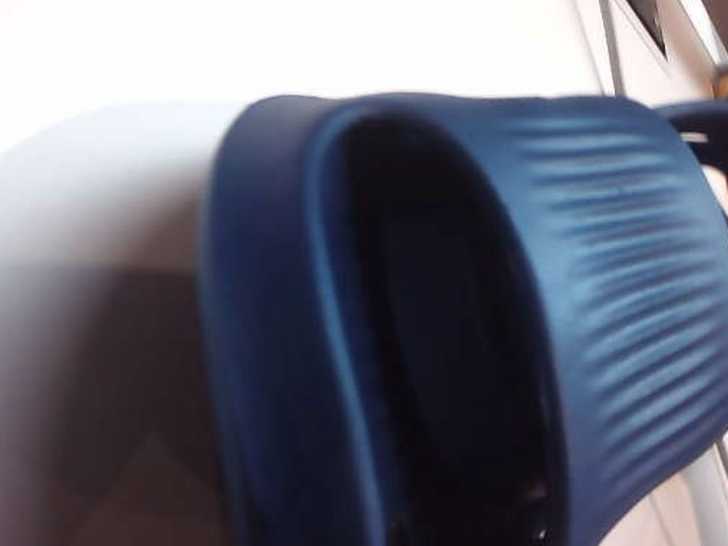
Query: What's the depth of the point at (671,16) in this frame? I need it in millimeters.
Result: 666
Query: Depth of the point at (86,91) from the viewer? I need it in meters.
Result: 0.125
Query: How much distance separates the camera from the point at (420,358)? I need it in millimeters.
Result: 119
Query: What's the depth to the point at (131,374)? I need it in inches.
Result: 4.7
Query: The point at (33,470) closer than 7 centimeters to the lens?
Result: no
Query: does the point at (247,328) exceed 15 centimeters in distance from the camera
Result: no
